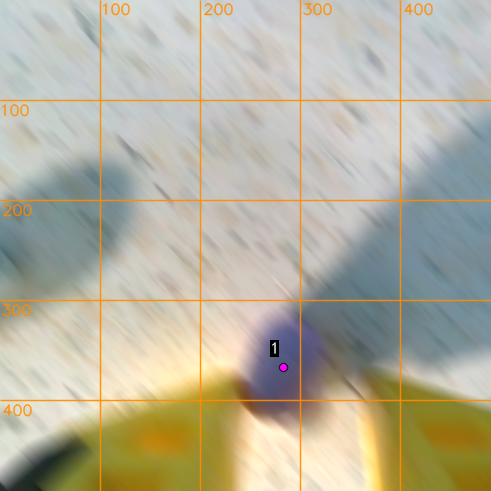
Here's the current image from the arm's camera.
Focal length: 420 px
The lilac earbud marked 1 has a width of 1.6 centimeters.
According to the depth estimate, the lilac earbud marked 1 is 8.4 centimeters from the camera.
